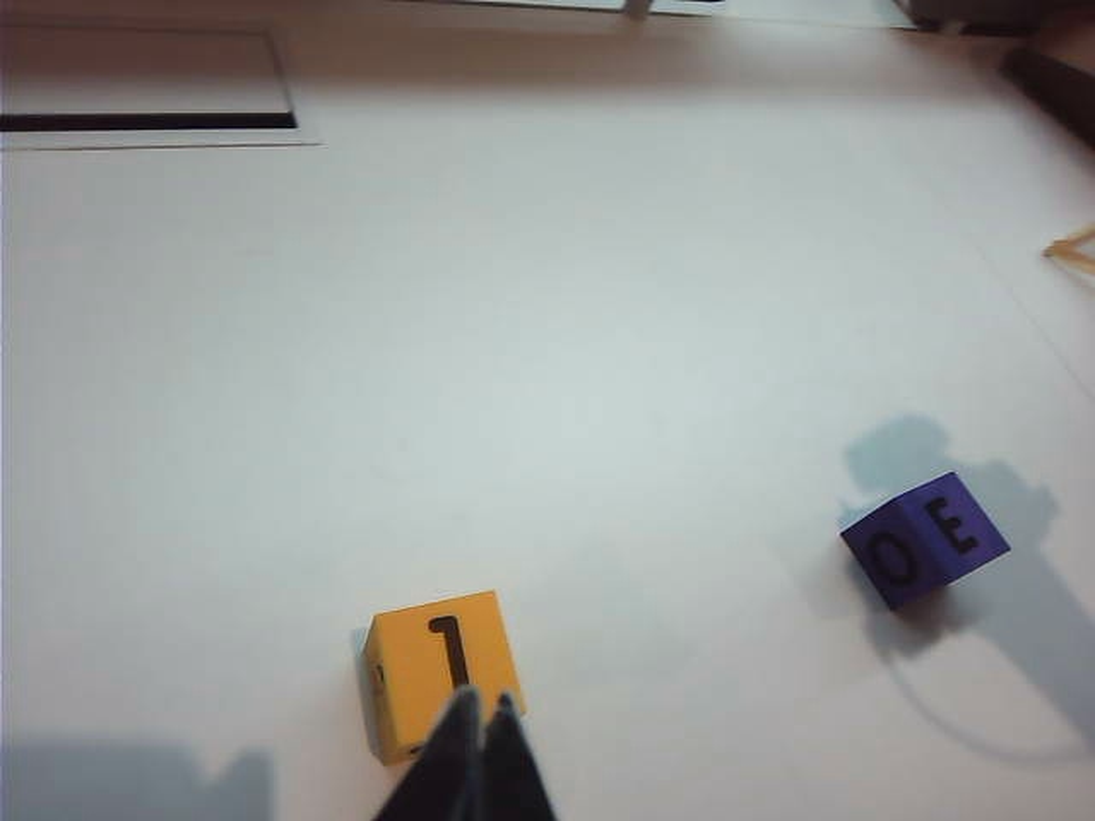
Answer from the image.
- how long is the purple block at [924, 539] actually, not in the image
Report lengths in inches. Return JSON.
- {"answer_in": 2.8}
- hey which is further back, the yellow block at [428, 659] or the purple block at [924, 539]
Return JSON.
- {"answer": "purple block"}
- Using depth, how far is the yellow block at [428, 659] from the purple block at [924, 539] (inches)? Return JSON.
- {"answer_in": 10.6}
